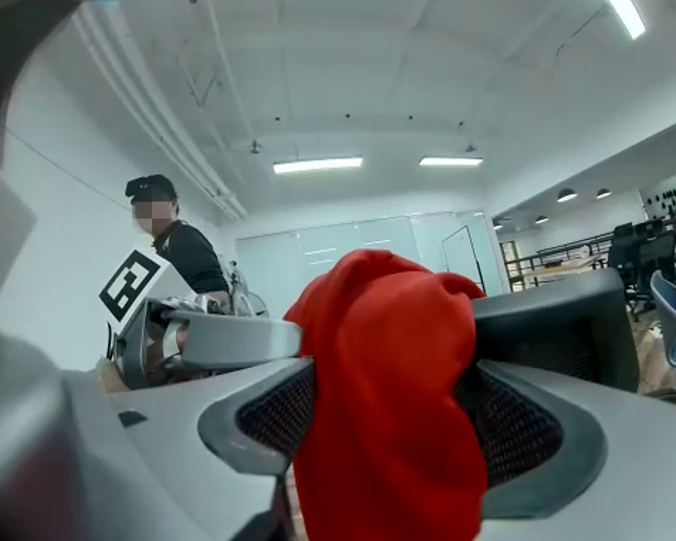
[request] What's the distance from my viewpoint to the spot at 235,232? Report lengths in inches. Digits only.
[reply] 164.2
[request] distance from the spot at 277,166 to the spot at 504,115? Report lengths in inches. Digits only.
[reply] 174.8
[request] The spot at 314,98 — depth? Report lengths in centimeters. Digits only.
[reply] 272.3
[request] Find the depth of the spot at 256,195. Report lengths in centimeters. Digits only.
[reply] 426.6
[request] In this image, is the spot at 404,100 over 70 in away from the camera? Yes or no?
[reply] yes
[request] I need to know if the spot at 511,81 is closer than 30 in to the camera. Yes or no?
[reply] no
